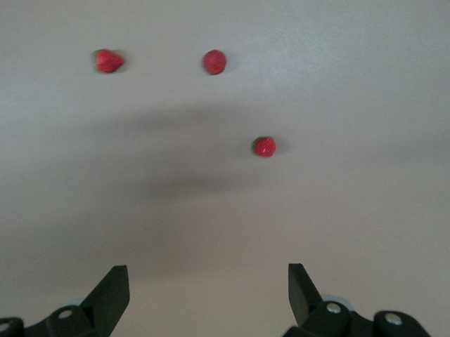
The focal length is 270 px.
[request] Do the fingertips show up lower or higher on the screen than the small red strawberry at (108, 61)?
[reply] lower
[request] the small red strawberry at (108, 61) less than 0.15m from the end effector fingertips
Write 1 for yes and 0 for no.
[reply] 0
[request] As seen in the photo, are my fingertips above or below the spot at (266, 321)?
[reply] above
